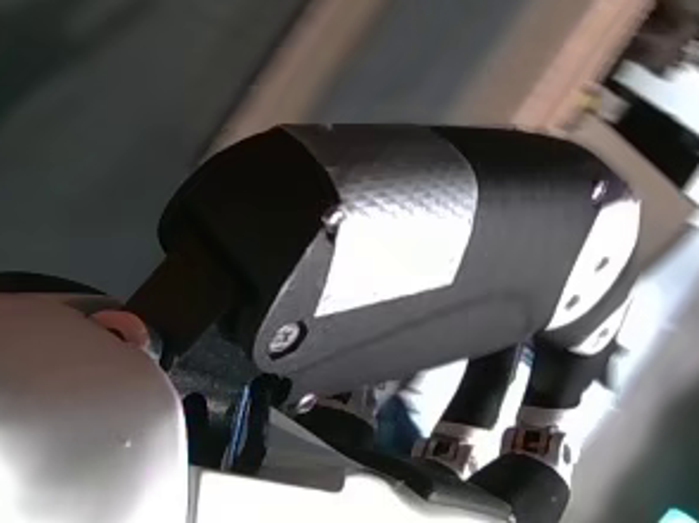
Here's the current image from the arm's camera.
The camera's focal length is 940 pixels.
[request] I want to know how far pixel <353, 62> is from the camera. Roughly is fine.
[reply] 0.35 m
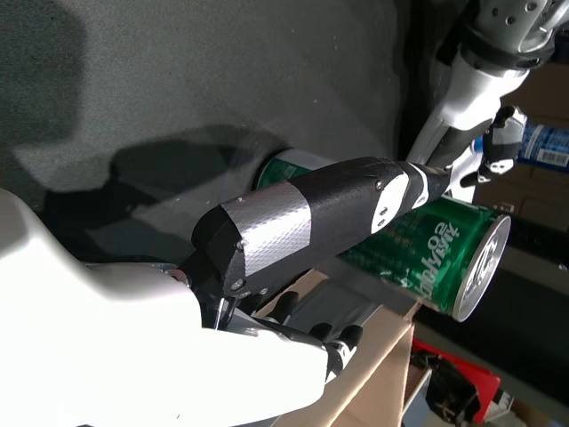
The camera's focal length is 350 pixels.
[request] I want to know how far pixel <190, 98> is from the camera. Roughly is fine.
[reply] 0.17 m
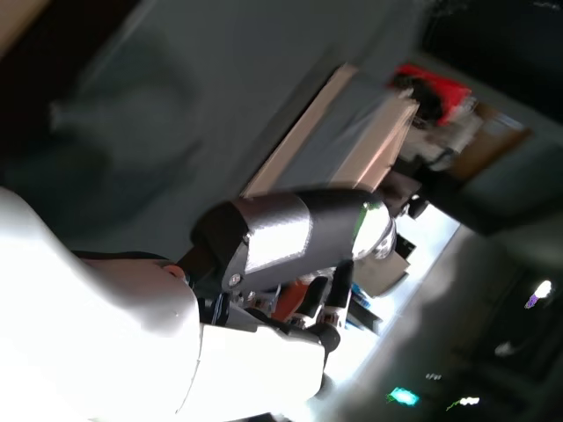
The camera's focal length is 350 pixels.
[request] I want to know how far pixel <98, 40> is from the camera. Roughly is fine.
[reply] 0.14 m
